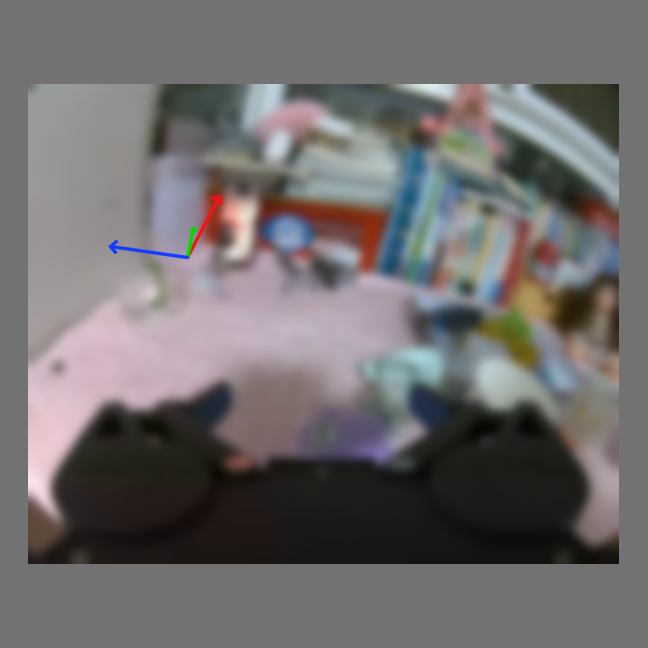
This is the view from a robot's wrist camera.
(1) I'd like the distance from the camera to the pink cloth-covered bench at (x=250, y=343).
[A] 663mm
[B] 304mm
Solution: [B]
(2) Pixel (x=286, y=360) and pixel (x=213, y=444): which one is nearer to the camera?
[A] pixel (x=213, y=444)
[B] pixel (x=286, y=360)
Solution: [A]
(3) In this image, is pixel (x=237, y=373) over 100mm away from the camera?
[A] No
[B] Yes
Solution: [B]
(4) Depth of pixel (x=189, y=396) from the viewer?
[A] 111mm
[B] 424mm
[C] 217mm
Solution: [C]
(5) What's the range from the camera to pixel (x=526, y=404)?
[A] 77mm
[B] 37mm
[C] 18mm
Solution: [A]
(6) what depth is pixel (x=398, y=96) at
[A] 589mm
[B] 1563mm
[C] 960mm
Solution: [A]
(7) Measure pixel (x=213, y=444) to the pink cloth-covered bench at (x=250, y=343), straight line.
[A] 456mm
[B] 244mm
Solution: [B]
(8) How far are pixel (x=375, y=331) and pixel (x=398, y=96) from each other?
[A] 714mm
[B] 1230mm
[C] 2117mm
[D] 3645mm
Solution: [A]
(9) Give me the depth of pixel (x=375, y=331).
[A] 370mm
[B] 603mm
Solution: [A]
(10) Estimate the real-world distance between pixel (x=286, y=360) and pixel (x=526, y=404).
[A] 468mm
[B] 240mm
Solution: [B]
